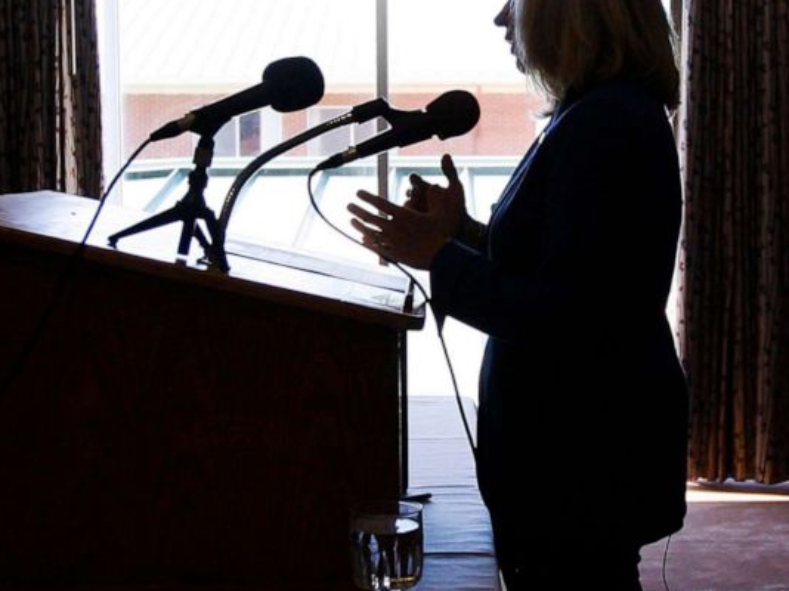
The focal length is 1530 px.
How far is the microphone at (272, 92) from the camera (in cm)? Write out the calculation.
Opposite edges: (147, 137), (325, 84)
Actual size parallel to the image plane: about 20.0 cm
Size in pixels = sqrt((325 - 147)^2 + (137 - 84)^2) = 186 px
Depth = focal length * actual size / size in pixels = 1530 * 20.0 / 186 = 164.5 cm
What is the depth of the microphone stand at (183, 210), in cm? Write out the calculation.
Opposite edges: (209, 136), (209, 267)
Actual size parallel to the image plane: about 14.1 cm
Size in pixels = 267 - 136 = 131 px
Depth = focal length * actual size / size in pixels = 1530 * 14.1 / 131 = 164.7 cm
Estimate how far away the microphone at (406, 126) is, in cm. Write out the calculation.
Opposite edges: (316, 166), (477, 123)
Actual size parallel to the image plane: about 19.0 cm
Size in pixels = sqrt((477 - 316)^2 + (166 - 123)^2) = 167 px
Depth = focal length * actual size / size in pixels = 1530 * 19.0 / 167 = 174.1 cm
